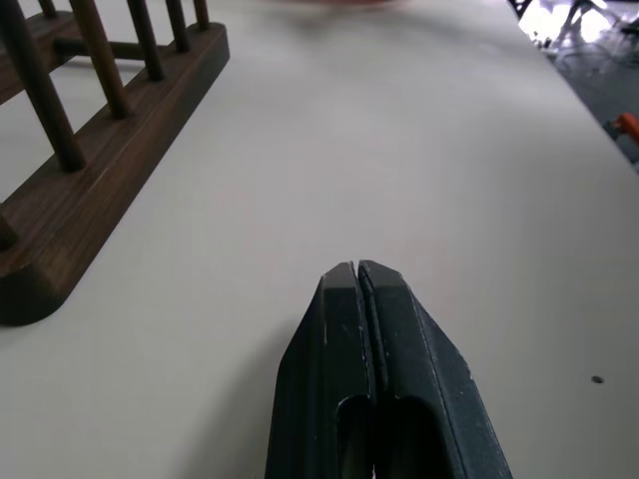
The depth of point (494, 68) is 28.4 cm.
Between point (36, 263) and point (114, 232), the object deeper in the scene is point (114, 232).
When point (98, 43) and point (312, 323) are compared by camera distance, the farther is point (98, 43).
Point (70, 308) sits 12.6 cm from the camera.
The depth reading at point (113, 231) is 15.2 cm.
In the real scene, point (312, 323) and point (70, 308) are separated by 9.6 cm, point to point.
